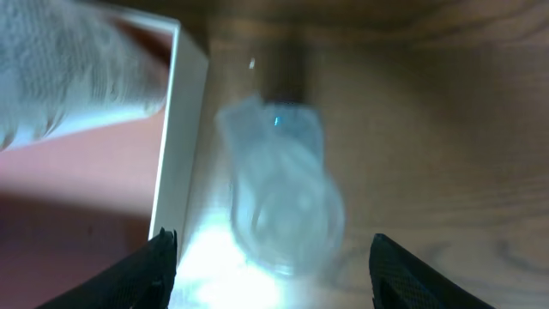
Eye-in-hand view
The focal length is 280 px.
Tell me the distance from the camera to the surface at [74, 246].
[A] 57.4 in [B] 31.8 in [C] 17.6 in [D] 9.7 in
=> [D]
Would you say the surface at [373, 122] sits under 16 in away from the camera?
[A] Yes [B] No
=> [A]
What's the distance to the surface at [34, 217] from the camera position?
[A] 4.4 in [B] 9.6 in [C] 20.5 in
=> [B]
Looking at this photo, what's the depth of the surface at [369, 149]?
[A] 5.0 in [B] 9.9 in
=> [B]
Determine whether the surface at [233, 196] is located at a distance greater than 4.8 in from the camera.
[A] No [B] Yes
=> [B]
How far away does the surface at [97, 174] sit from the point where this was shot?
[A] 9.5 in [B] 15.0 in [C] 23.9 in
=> [A]
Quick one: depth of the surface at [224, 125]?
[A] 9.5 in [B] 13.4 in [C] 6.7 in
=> [A]
